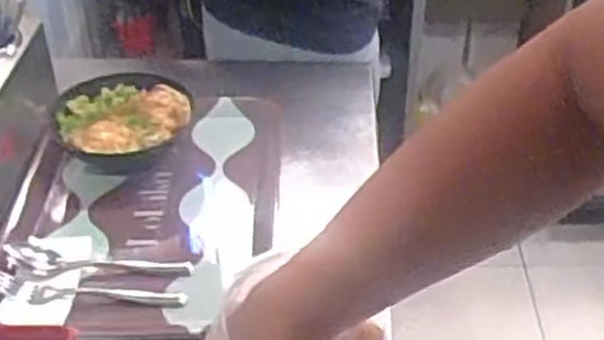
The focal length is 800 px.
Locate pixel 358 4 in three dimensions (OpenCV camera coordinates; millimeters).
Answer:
(118, -342, 1641)

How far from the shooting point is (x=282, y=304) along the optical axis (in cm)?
48.0

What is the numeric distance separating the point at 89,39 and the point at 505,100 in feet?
4.677

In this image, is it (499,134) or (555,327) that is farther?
(555,327)

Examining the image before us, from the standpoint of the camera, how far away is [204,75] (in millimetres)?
1262

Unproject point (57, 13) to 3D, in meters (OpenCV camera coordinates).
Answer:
(-0.486, -0.312, 1.623)

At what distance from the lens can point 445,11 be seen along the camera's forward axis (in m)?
2.025

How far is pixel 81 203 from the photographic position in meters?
0.982

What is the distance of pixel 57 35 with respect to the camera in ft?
5.360

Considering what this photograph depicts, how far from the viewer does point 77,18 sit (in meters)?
1.690

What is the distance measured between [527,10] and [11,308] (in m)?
1.698

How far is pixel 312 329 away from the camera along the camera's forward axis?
0.474 meters

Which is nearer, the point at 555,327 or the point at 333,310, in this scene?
the point at 333,310

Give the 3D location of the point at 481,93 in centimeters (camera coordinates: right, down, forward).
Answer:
(10.5, -4.5, 46.2)

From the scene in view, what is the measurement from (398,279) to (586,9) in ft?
0.614

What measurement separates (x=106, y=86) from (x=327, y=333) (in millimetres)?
696

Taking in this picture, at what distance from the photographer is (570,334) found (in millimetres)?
1871

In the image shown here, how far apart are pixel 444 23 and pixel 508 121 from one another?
5.449 ft

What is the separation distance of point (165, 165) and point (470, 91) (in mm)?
634

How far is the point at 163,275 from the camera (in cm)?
88.0
